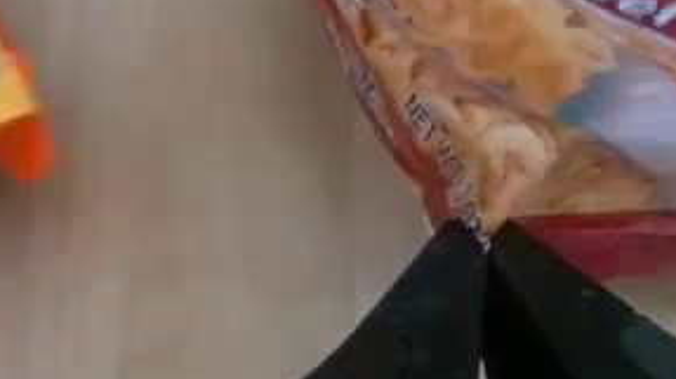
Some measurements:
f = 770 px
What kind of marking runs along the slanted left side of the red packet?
Small printed lettering
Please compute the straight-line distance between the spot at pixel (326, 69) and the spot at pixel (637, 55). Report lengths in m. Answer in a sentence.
A string stretched from the spot at pixel (326, 69) to the spot at pixel (637, 55) would measure 0.077 m.
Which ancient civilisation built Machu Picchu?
The Inca
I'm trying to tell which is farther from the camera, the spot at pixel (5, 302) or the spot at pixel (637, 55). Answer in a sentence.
Of the spot at pixel (5, 302) and the spot at pixel (637, 55), the more remote from the camera is the spot at pixel (5, 302).
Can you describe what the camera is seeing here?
A dark gripper is at the bottom of the view, right by the corner of a red food packet with a picture of food on it. Part of a bright orange object shows at the left edge. Both are on a plain, pale beige surface, and the picture is rather blurry.
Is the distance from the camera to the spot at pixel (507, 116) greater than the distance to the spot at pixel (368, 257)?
No
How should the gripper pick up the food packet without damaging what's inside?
Pinch it gently by an edge or corner, so the contents don't get crushed.
